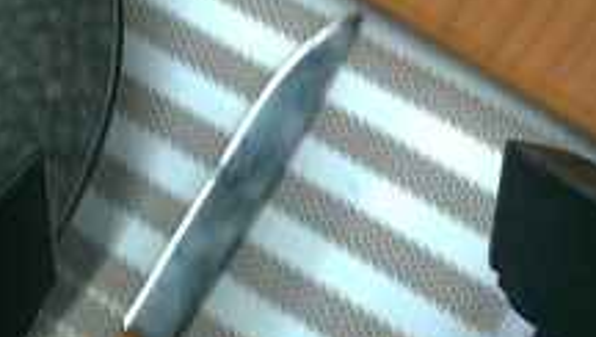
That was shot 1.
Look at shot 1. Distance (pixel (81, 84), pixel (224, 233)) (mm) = 57
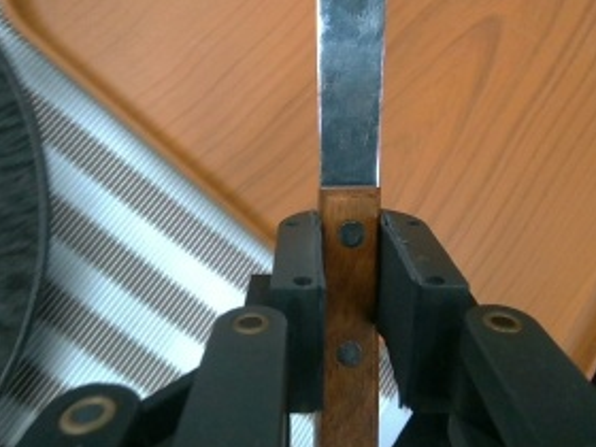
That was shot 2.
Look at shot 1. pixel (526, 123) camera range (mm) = 175
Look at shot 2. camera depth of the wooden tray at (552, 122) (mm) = 214
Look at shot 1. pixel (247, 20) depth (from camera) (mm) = 179
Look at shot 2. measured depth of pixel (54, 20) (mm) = 164
